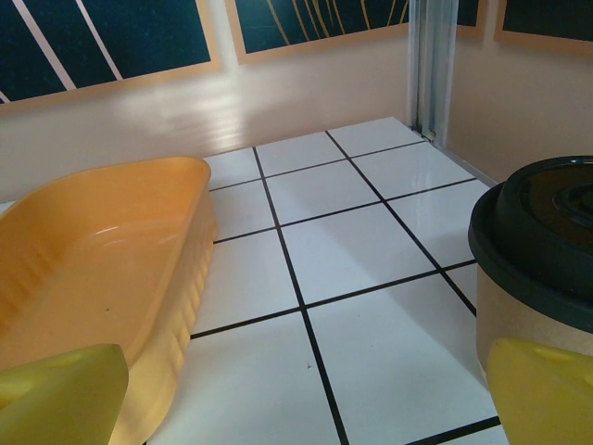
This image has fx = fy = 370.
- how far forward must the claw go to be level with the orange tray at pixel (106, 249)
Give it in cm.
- 21.4 cm
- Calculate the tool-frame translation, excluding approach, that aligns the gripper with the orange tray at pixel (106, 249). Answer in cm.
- Left: 17.3 cm, down: 9.2 cm
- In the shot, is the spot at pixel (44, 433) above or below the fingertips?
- Below
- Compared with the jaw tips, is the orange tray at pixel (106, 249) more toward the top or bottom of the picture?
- Top
